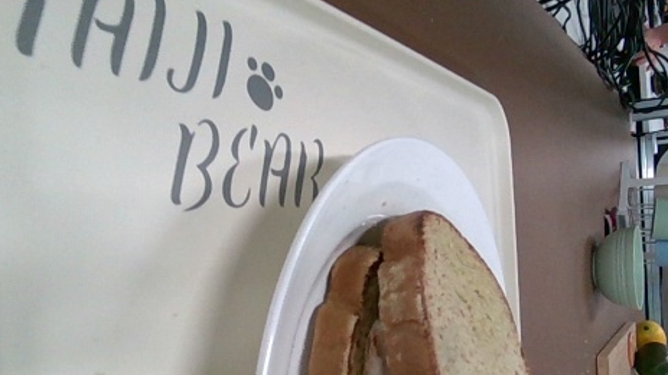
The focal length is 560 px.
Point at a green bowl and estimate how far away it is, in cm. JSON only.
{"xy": [616, 257], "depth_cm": 76.0}
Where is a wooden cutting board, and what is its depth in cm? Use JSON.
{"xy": [616, 358], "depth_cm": 84.1}
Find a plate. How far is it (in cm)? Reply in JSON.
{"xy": [401, 175], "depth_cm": 23.9}
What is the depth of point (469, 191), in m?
0.281
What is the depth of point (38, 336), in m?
0.136
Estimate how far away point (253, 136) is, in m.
0.205
